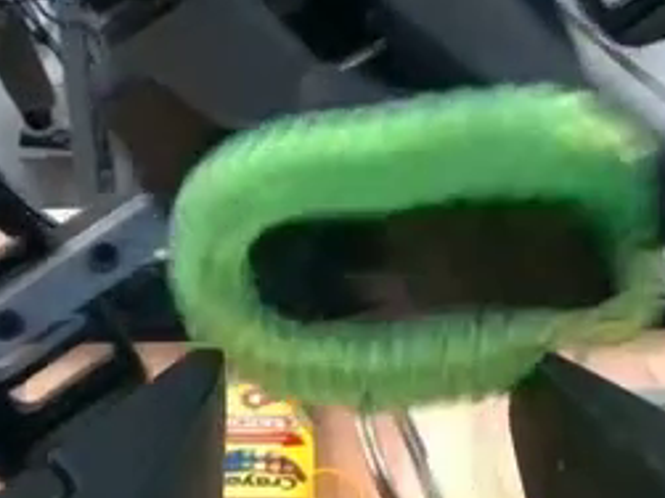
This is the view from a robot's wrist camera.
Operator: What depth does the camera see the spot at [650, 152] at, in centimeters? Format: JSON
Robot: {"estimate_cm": 8.1}
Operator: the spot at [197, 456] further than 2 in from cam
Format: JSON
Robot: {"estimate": true}
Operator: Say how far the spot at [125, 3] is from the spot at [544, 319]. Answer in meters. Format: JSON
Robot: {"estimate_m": 0.099}
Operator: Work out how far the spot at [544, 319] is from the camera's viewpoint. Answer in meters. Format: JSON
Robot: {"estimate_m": 0.095}
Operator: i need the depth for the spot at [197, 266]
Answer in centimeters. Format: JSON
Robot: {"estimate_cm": 9.4}
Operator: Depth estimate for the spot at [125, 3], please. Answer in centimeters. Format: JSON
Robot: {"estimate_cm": 15.4}
